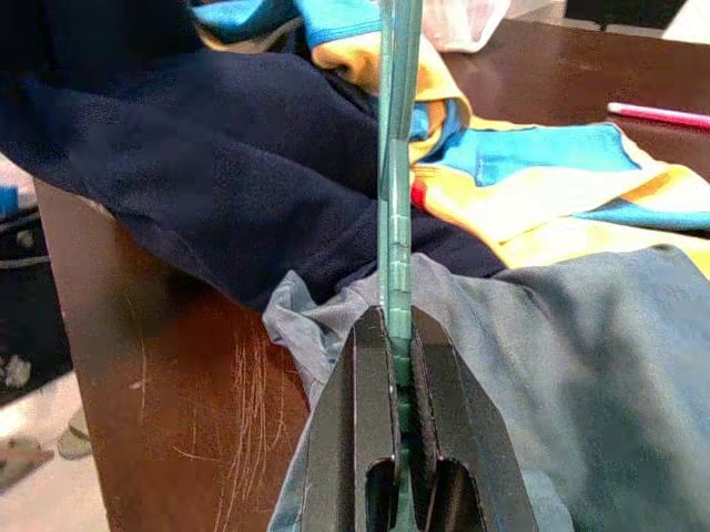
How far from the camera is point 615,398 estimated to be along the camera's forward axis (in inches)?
6.41

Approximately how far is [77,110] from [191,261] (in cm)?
8.4

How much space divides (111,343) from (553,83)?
0.461 m

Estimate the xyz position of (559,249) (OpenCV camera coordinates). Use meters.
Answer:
(0.116, -0.005, 0.250)

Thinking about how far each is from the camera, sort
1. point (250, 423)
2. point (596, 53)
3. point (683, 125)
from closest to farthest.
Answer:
point (250, 423) → point (683, 125) → point (596, 53)

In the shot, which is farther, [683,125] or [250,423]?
[683,125]

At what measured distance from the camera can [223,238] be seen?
208 millimetres

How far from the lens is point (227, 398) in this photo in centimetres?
22.2

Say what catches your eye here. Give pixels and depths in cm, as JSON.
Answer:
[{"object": "teal bar", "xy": [393, 165], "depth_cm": 10.3}]

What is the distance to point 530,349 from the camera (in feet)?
0.608

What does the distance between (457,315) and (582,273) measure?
57mm

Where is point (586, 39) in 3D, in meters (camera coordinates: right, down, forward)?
(0.286, -0.270, 0.546)

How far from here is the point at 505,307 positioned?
0.650 feet

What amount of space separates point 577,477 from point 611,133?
0.288m

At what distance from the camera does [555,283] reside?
194mm

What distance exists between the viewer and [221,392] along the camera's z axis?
0.740 ft

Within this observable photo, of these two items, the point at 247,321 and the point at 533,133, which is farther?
the point at 533,133

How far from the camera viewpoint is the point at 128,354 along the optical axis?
0.840 feet
